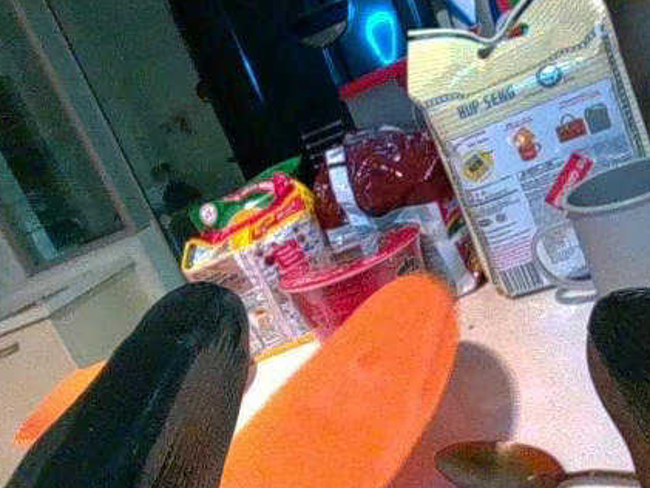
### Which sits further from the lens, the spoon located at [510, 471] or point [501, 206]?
point [501, 206]

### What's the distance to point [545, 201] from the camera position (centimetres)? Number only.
46.6

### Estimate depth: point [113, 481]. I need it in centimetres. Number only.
6.0

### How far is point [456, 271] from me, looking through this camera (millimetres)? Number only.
561

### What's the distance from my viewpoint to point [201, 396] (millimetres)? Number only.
79

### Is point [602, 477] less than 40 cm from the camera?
Yes

